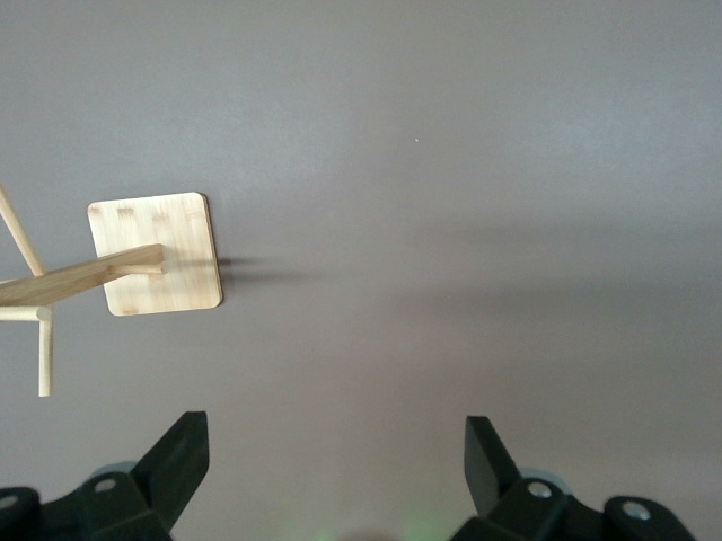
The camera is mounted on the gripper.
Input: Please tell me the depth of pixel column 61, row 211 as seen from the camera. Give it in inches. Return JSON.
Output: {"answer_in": 23.6}
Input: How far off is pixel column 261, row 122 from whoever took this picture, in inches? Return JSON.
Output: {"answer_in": 22.5}
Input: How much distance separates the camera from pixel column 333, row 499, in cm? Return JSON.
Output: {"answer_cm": 68.6}
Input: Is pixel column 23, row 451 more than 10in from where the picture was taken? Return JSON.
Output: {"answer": true}
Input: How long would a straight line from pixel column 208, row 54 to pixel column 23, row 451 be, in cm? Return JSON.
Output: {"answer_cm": 65.8}
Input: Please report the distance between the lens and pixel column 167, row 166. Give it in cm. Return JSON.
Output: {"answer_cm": 58.5}
